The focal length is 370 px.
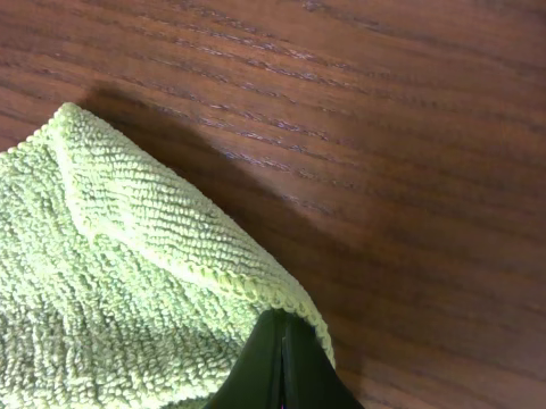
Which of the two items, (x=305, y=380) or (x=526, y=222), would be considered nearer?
(x=305, y=380)

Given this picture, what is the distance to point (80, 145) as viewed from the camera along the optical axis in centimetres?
9.4

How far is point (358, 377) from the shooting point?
3.84 inches

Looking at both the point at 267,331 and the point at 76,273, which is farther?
the point at 76,273

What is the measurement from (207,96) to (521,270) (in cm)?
8.9

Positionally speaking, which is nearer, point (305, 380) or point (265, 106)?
point (305, 380)

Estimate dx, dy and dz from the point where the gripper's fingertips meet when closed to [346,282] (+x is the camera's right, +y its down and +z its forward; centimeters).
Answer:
(1.8, -1.4, 0.0)

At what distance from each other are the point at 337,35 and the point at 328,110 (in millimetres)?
18

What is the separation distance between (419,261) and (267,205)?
0.04m

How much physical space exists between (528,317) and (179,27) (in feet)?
0.37

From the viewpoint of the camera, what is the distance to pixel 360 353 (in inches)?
3.81

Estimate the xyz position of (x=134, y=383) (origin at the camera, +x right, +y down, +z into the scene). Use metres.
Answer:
(-0.036, 0.047, 0.097)

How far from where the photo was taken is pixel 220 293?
90mm

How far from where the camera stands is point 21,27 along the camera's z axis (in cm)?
10.1

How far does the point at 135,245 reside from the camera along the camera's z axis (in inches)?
3.72

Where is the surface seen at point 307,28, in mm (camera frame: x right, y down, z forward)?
(8, -43, 89)

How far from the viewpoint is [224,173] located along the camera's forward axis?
97 millimetres

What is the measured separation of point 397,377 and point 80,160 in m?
0.10

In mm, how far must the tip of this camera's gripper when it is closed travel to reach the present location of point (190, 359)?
23

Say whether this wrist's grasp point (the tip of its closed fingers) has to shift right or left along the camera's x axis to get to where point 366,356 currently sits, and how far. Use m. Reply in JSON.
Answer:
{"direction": "right", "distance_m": 0.024}

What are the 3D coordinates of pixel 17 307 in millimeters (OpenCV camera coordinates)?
(-72, 29, 104)

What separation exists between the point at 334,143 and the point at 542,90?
48 mm

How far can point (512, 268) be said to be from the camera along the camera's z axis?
0.288ft

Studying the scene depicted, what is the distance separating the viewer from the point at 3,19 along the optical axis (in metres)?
0.10
